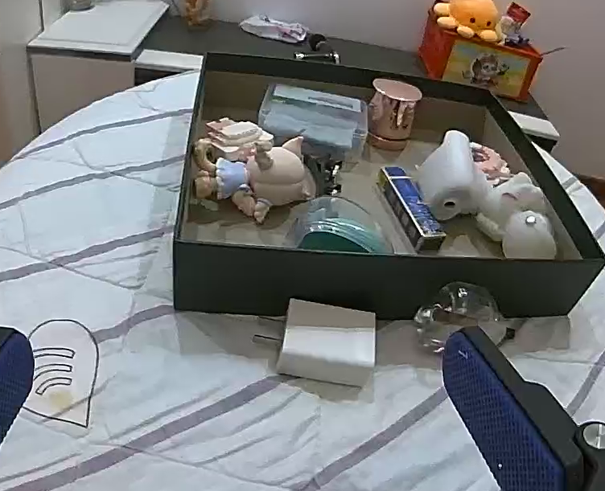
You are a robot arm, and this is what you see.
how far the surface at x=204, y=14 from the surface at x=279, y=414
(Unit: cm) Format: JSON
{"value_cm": 133.3}
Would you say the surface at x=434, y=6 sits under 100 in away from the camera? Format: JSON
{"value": true}
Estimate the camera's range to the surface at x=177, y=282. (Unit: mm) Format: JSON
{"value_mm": 260}
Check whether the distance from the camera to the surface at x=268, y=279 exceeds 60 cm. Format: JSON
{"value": false}
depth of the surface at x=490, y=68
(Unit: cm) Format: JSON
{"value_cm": 128.5}
